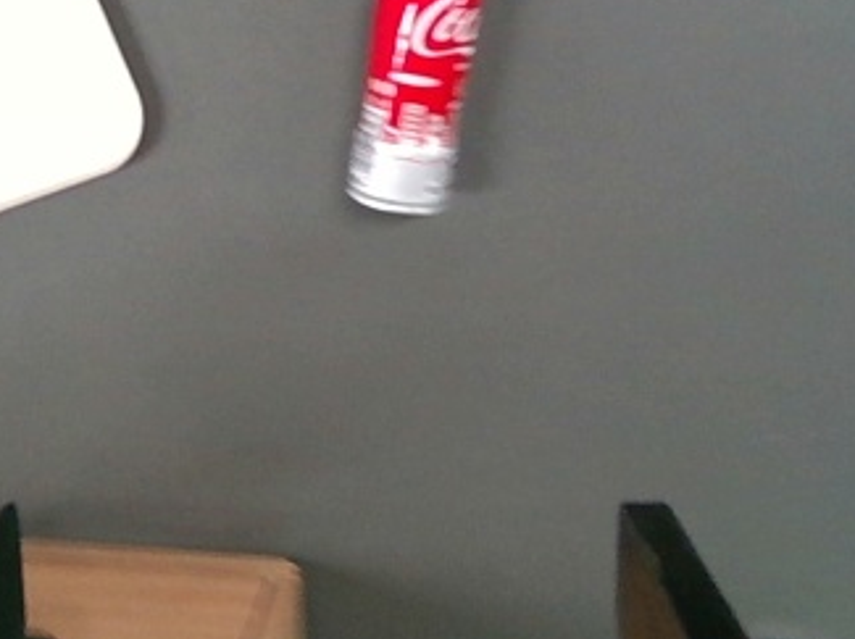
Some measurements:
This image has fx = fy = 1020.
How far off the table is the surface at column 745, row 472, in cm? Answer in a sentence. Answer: Its height is 0.0 cm.
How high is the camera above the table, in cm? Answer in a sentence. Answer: It's 53.8 cm up.
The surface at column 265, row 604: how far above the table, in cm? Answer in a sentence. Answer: Its height is 4.2 cm.
